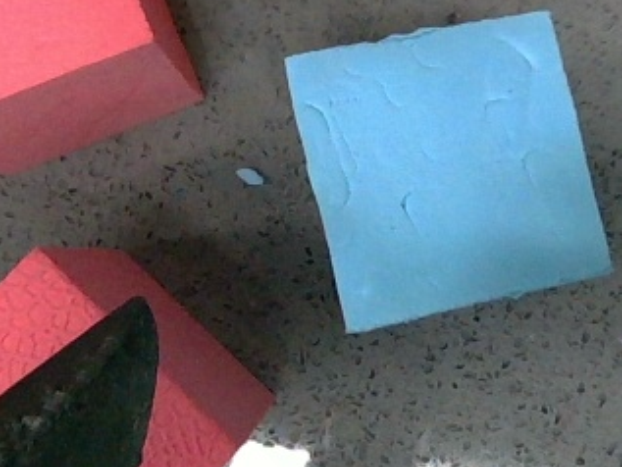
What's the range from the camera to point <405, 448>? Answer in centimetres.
21.5
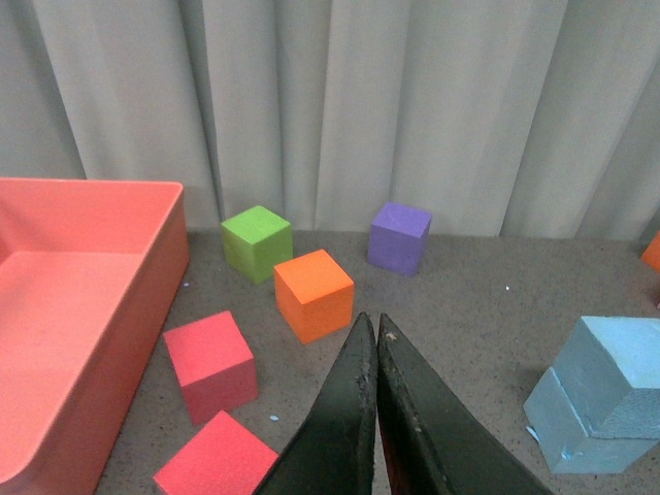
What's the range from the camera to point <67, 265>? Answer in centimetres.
50.3
